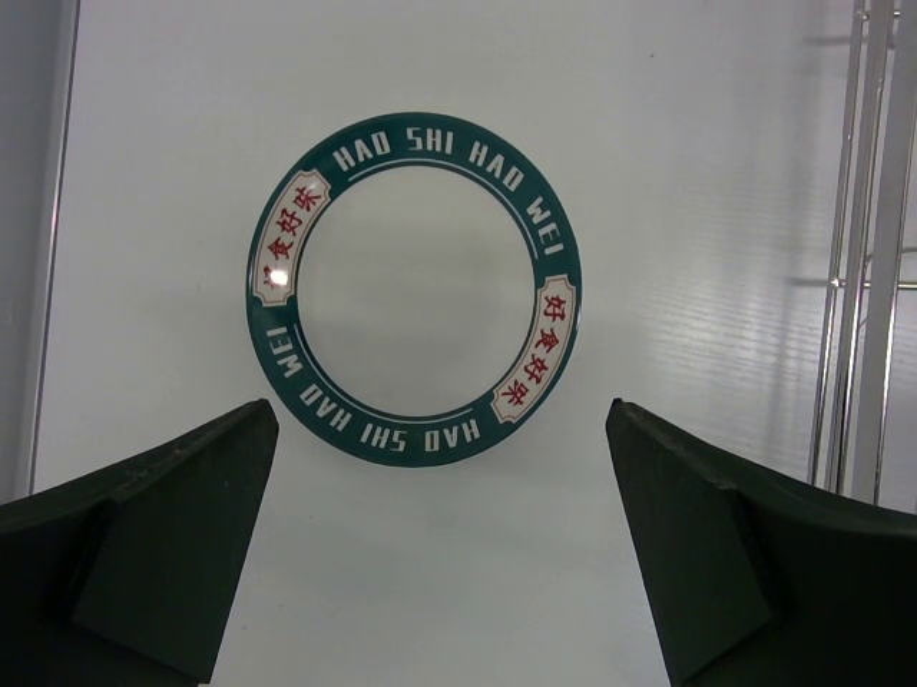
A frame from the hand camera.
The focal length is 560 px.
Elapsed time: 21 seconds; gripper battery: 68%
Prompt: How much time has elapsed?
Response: 21 seconds

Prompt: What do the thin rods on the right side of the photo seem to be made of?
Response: They seem to be made of shiny metal.

Prompt: How far forward is the green-rimmed plate at (414, 286), measured from the fingertips along where the gripper points?
Response: The green-rimmed plate at (414, 286) is 0.133 metres ahead.

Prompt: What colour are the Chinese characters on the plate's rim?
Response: Red

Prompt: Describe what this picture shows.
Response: A white plate with a green rim bearing English letters and Chinese characters sits on a white surface, with two dark gripper fingers at the bottom and a metal rack on the right.

Prompt: distance left right from fingers to the green-rimmed plate at (414, 286)?
Response: 0.018 metres to the left, roughly.

